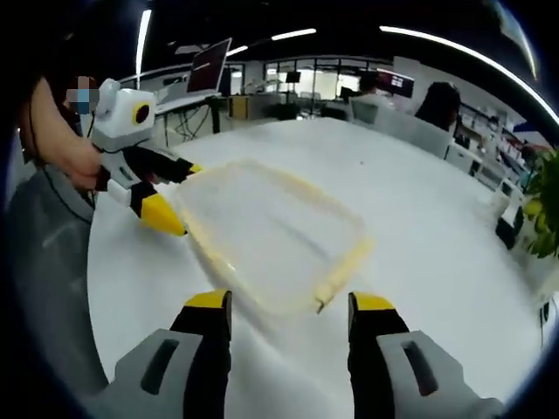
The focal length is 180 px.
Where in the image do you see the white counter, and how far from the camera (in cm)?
(428, 219), 25.6 cm

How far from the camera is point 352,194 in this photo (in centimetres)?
30.2

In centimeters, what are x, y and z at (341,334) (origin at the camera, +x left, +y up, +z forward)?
(-4.6, -10.3, 12.7)

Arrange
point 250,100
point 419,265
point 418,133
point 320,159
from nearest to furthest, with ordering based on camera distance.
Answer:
point 419,265 < point 320,159 < point 418,133 < point 250,100

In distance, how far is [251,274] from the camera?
0.173 metres

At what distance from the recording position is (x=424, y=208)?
0.282 metres

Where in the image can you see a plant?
(547, 204)

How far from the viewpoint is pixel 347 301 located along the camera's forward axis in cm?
15.3

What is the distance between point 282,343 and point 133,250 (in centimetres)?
21.5

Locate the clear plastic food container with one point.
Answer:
(272,231)

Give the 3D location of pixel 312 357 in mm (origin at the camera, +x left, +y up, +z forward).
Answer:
(-20, -114, 111)

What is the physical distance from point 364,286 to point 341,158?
0.350m

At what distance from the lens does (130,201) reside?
12.9 cm

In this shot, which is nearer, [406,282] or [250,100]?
[406,282]

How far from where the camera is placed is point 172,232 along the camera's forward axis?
0.145m

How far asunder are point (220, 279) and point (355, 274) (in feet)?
0.450

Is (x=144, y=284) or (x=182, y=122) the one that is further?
(x=182, y=122)

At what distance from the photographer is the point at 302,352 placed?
115 millimetres

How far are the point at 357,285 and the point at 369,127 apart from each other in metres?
2.165

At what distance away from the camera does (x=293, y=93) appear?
4570mm
